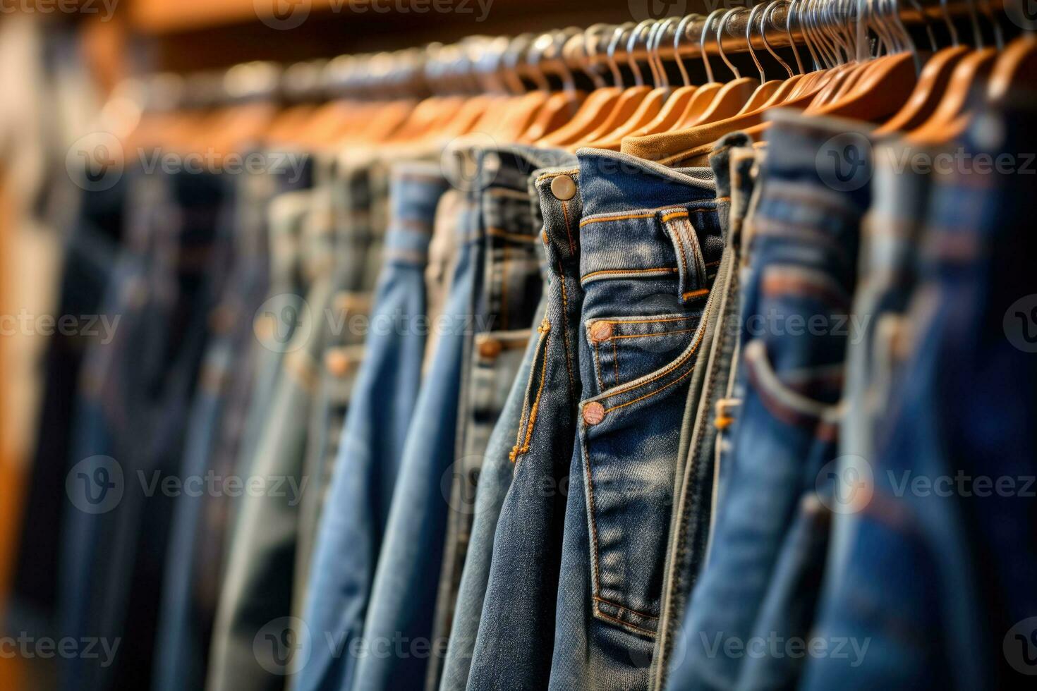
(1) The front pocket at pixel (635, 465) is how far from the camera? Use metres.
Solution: about 0.796 metres
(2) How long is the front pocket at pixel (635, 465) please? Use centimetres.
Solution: about 21.0 centimetres
